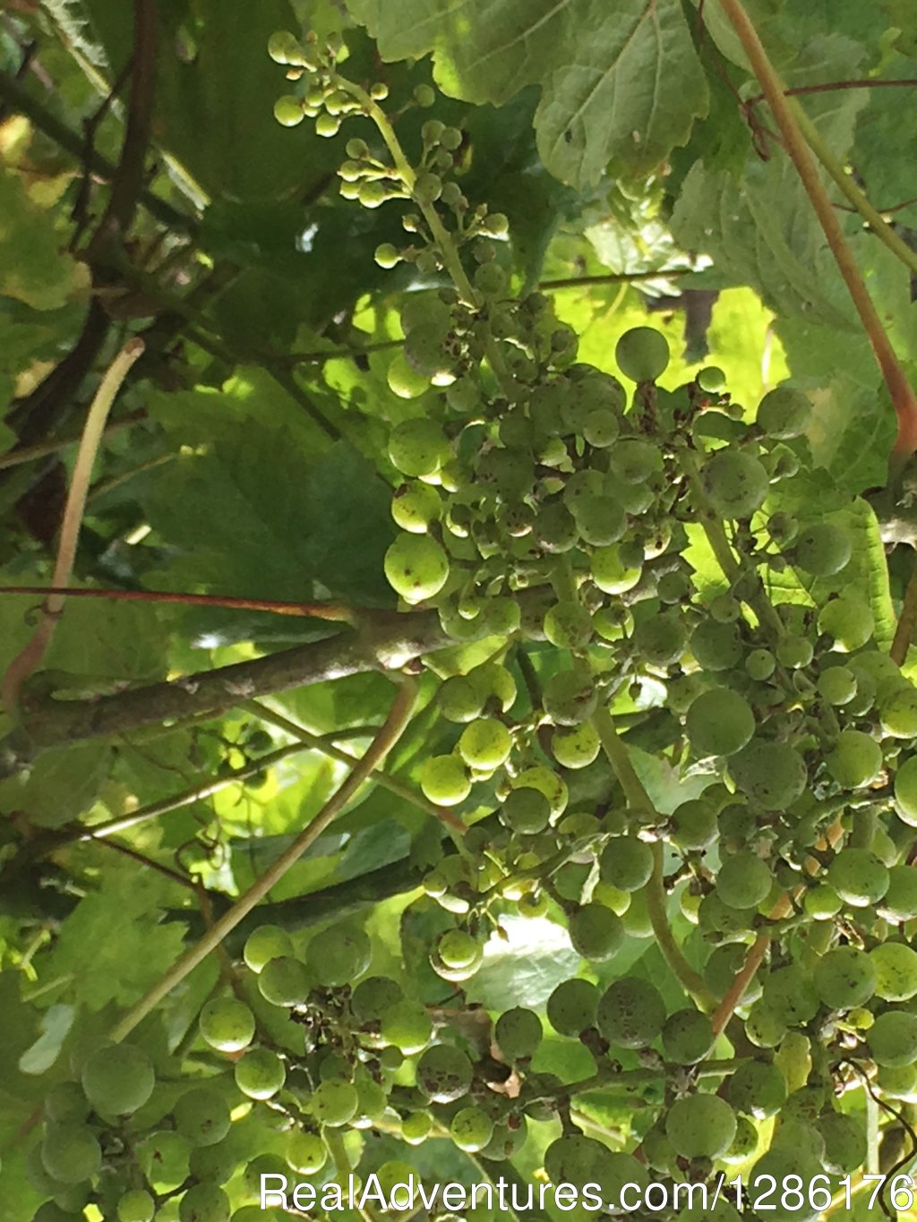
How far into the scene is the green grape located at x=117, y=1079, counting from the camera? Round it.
About 27 centimeters from the camera.

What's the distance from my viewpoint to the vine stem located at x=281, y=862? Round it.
32 centimeters or so.

